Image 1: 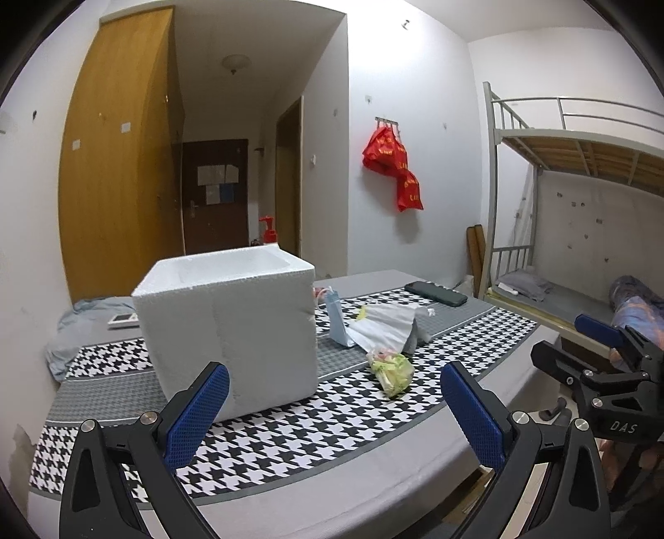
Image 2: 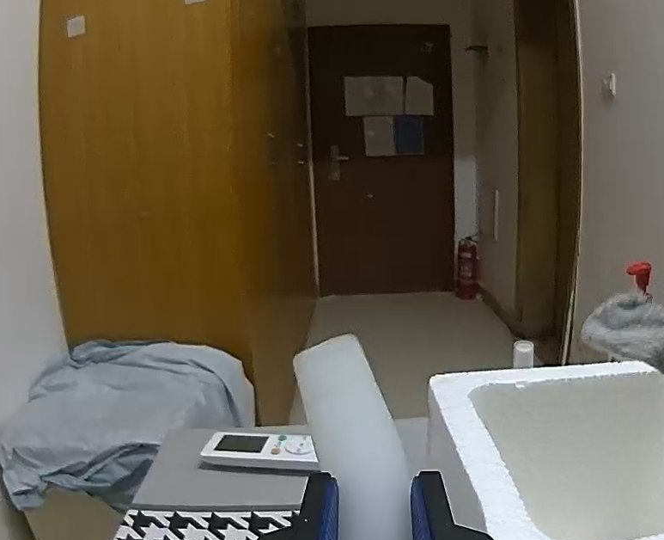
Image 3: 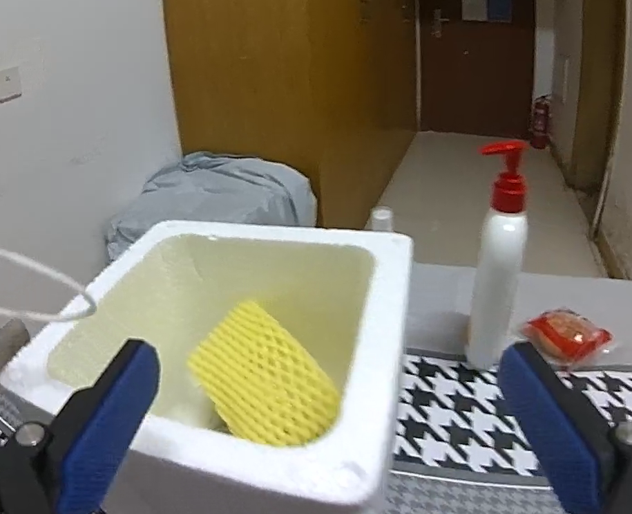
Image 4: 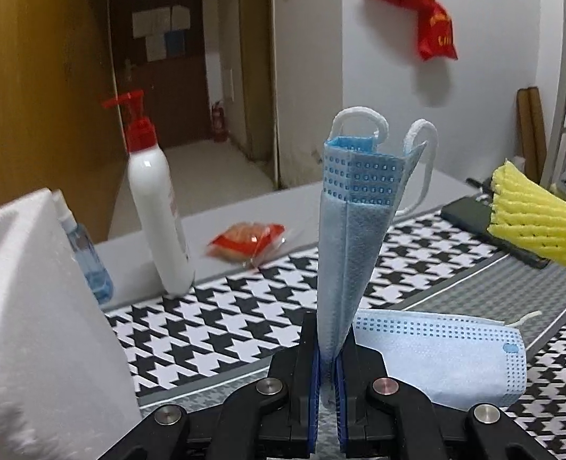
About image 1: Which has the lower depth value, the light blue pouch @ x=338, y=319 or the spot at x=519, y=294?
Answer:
light blue pouch @ x=338, y=319
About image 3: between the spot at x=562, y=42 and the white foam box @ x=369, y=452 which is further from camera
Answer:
spot at x=562, y=42
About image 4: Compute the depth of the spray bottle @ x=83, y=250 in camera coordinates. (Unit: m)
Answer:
0.297
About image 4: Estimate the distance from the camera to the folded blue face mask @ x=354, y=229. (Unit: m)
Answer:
0.074
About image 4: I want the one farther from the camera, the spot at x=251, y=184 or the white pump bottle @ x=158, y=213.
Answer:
spot at x=251, y=184
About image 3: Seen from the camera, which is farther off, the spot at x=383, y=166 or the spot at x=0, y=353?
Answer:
spot at x=383, y=166
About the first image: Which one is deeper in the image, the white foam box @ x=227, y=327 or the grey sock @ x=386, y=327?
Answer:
grey sock
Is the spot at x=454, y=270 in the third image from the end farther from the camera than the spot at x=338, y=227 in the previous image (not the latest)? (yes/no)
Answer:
Yes
